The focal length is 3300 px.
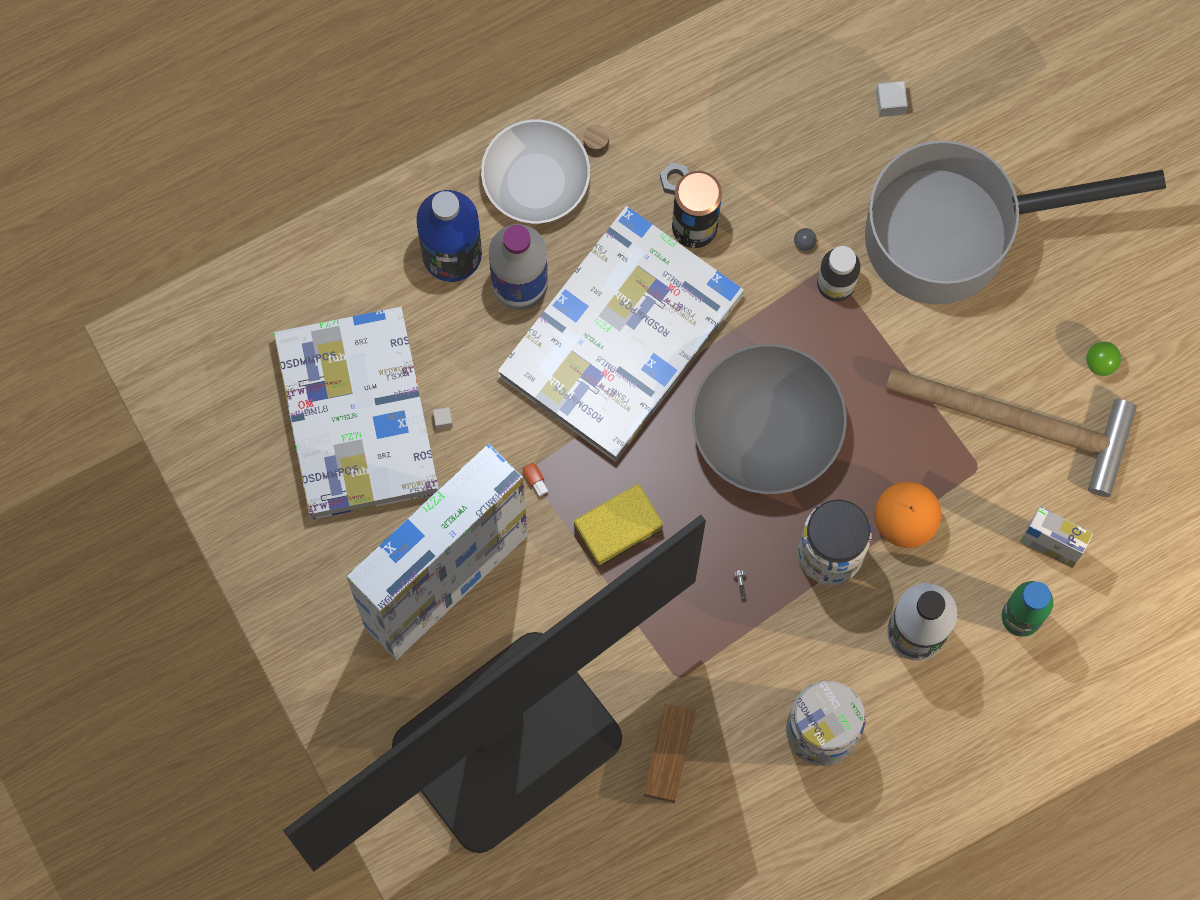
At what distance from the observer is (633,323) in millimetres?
3782

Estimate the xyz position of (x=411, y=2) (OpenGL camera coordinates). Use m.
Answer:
(-0.273, 0.647, -4.775)

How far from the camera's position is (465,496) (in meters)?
3.46

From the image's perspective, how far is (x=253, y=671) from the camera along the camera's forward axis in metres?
4.55

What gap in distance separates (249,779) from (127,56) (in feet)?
3.49

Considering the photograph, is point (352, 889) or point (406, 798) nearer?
point (406, 798)

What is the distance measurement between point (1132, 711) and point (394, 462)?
2.879ft

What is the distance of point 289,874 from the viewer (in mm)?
4484

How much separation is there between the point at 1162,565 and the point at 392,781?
960 millimetres

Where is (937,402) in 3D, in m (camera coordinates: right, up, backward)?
(0.386, 0.054, -3.773)

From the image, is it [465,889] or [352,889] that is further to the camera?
[352,889]

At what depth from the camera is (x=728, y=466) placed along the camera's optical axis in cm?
375.3

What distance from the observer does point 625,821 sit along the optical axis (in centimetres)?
367.9

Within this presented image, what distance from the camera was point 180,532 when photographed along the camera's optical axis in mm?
4593

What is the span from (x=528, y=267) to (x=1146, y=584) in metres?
0.79

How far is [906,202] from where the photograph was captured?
12.608ft

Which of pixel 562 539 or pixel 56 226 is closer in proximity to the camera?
pixel 562 539
